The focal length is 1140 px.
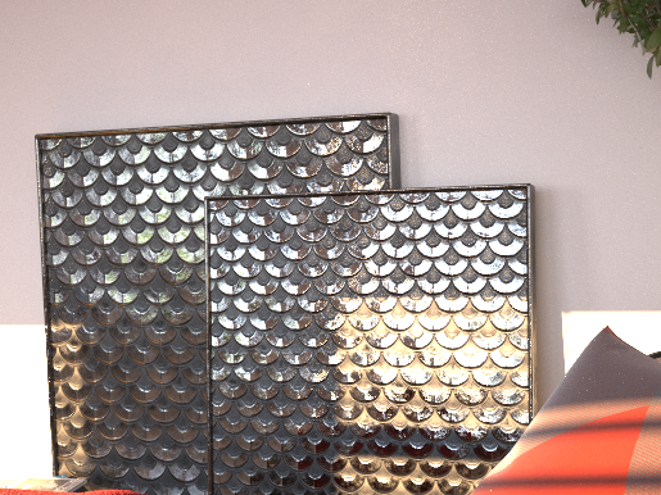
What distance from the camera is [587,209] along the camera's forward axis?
11.1ft

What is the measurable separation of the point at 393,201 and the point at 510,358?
0.58 metres

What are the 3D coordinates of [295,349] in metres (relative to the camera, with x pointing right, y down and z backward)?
(-0.11, 0.31, -3.49)

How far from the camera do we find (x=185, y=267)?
370 centimetres

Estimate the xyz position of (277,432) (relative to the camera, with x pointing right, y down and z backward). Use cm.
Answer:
(-16, 57, -350)

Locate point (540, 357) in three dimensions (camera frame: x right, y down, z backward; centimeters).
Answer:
(64, 34, -347)

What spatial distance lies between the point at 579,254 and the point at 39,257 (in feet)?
6.14

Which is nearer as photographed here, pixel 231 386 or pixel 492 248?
pixel 492 248

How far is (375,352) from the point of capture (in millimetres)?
3405

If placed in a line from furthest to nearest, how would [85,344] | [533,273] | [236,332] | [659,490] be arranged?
1. [85,344]
2. [236,332]
3. [533,273]
4. [659,490]

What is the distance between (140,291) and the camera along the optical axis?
3761 mm

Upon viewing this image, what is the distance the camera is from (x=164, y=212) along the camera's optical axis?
12.2ft

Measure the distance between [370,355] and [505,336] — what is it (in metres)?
0.41

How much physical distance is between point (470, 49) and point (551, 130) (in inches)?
13.6

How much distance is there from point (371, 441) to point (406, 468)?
131 mm

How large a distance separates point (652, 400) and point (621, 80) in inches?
86.4

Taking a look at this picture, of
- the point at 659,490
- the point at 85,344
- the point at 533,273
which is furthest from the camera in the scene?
the point at 85,344

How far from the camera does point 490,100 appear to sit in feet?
11.3

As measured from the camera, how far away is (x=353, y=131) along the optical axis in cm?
350

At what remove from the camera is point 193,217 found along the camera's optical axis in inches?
145

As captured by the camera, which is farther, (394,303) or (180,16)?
(180,16)

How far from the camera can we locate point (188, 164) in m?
3.68

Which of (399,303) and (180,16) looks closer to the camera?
(399,303)
